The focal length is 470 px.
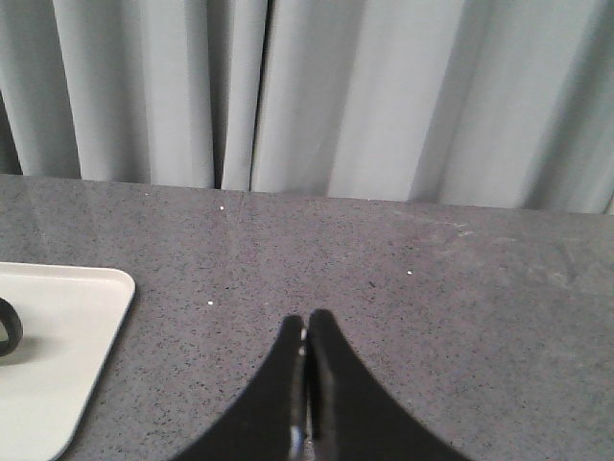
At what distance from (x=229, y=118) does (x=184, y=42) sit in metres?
0.11

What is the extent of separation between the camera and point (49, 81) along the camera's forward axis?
641 millimetres

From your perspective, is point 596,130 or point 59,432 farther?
point 596,130

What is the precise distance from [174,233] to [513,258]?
16.95 inches

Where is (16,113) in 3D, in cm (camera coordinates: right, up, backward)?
(-38.4, 14.1, -63.8)

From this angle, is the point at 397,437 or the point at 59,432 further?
the point at 59,432

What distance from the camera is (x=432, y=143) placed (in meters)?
0.67

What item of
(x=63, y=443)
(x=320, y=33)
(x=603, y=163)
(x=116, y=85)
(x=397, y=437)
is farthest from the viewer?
(x=603, y=163)

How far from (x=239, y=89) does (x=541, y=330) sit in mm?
449

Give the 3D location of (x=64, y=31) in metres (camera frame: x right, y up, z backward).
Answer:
(-0.283, 0.223, -0.564)

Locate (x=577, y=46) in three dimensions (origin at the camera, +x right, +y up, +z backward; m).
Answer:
(0.338, 0.214, -0.589)

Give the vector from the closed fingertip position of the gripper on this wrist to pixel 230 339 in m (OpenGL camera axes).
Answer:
(-0.074, -0.084, -0.341)

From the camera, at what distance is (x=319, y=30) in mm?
589

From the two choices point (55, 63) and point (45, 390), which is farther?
point (55, 63)

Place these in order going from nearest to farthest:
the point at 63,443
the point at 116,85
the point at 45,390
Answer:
the point at 63,443 → the point at 45,390 → the point at 116,85

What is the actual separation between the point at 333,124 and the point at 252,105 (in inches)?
4.92

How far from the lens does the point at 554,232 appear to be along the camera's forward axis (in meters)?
0.67

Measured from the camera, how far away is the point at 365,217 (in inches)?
25.91

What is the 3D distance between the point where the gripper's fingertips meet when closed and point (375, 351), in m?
0.36

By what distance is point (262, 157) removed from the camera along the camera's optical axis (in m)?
0.67

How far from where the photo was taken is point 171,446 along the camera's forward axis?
366 mm

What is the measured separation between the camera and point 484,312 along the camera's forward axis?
1.701ft

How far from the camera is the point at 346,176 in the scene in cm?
72.3

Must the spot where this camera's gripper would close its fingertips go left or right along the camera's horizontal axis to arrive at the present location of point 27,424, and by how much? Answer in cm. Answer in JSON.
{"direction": "left", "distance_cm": 21.5}

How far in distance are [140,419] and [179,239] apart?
241mm

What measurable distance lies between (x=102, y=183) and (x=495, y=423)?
1.863 feet

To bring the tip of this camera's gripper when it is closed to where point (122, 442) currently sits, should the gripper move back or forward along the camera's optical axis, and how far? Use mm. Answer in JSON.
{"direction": "forward", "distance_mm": 248}
